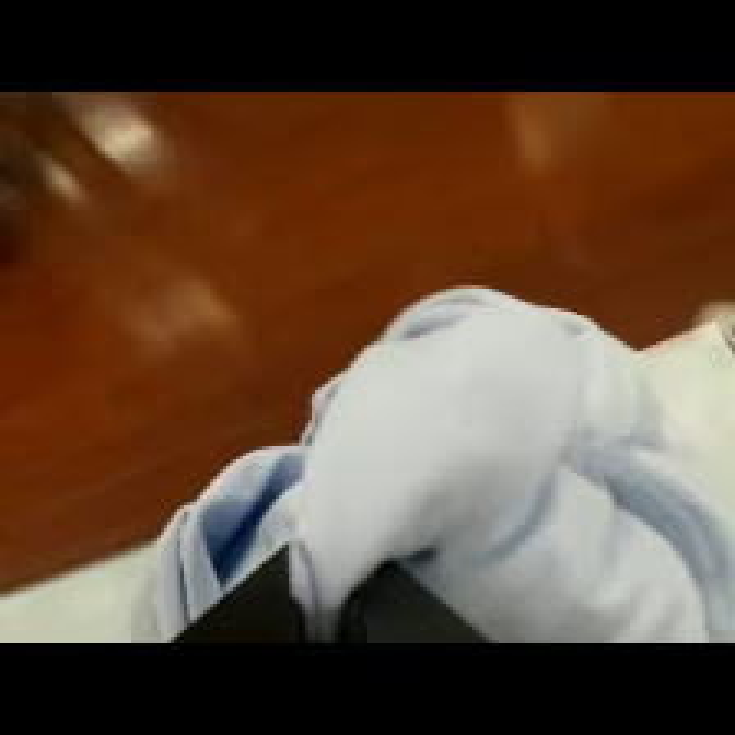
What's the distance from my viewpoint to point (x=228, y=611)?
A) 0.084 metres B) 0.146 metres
B) 0.146 metres
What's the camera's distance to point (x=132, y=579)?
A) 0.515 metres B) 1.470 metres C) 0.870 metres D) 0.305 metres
A) 0.515 metres
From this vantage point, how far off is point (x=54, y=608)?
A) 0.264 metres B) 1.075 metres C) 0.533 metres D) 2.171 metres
C) 0.533 metres
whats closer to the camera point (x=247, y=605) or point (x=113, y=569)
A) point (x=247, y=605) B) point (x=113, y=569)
A) point (x=247, y=605)
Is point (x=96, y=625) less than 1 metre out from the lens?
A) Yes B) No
A) Yes
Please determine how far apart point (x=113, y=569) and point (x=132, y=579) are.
0.020 metres
